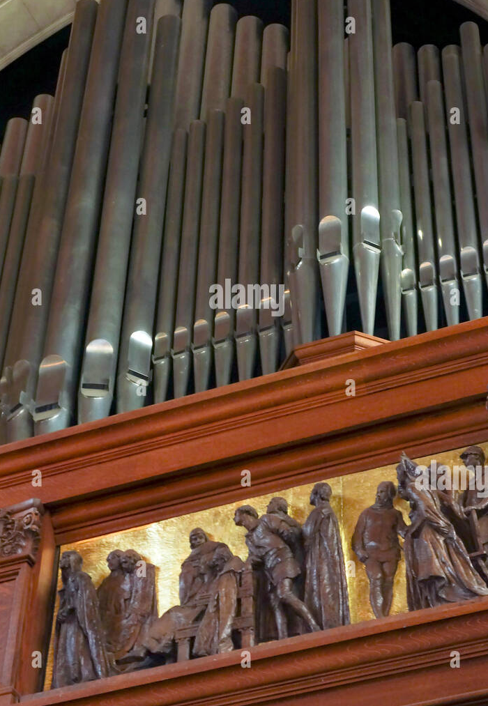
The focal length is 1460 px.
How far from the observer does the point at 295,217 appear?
23.4 ft

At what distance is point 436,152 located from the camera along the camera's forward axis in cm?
744

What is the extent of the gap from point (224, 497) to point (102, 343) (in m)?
1.37

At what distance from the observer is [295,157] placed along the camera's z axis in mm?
7465

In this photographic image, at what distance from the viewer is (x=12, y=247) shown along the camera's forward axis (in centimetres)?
824

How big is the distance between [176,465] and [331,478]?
646 mm

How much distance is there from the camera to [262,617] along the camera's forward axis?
5532mm

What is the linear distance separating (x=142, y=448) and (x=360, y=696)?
1535 millimetres

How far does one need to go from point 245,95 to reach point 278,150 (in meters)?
0.78

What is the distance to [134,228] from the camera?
7.71m

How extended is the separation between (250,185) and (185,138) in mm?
780

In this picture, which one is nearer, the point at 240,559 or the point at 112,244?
the point at 240,559

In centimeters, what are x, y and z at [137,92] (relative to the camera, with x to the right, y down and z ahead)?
(-61, -150, 839)

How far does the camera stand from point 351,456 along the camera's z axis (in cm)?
579

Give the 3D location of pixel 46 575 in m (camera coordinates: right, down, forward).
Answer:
(-0.80, 0.90, 5.96)

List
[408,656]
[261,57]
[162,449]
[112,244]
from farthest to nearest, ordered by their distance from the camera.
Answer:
1. [261,57]
2. [112,244]
3. [162,449]
4. [408,656]

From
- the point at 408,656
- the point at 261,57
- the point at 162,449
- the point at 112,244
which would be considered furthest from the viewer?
the point at 261,57

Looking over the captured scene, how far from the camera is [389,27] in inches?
321

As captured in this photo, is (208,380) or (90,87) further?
(90,87)

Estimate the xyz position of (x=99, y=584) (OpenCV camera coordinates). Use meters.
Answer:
(-0.59, 0.94, 5.95)

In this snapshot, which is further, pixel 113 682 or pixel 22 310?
pixel 22 310

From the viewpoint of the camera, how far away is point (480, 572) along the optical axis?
5.25 metres

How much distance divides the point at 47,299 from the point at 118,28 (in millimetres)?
2187
